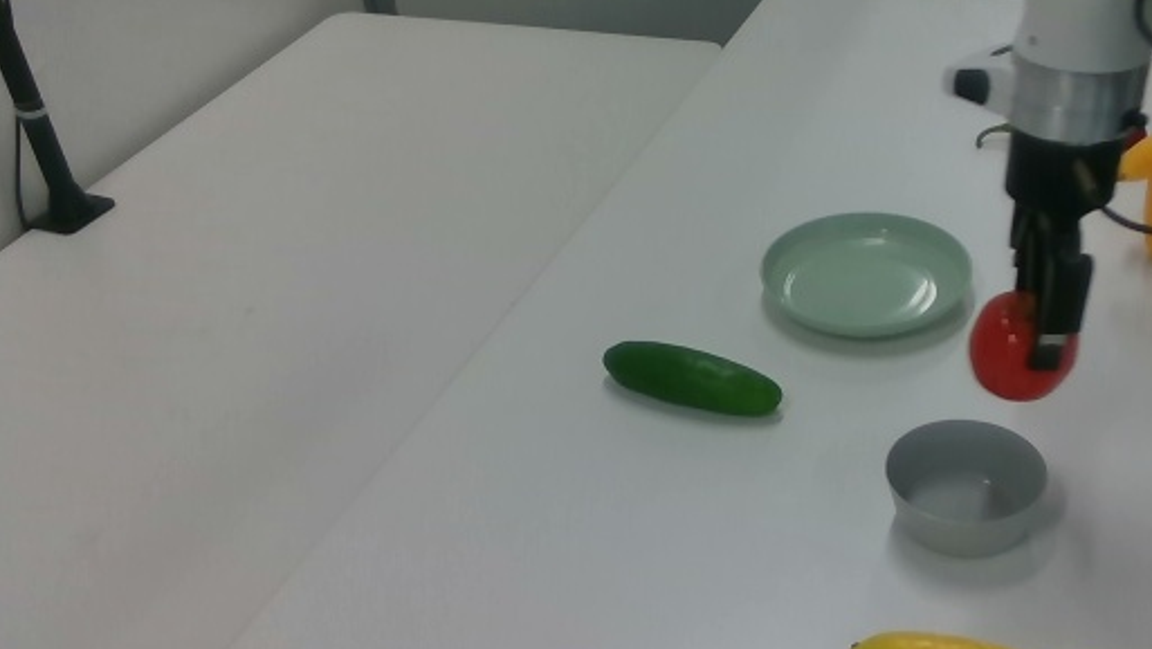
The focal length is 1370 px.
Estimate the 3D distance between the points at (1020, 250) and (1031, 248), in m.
0.05
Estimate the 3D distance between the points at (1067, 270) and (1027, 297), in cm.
13.1
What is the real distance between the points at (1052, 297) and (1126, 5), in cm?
19.3
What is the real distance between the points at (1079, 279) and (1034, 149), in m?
0.09
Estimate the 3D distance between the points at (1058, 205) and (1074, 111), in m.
0.07
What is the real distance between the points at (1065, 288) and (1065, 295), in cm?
0.5
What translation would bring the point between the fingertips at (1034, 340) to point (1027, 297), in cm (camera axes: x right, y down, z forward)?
0.0, -3.2, 2.1
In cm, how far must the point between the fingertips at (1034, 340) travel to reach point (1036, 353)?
4.4
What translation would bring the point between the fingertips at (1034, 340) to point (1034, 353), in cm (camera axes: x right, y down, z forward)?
-1.0, 1.0, -4.2
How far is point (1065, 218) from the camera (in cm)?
90.9
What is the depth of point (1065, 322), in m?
0.92
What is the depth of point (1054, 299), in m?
0.91
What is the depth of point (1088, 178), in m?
0.89
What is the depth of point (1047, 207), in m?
0.91
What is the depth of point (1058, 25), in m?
0.84
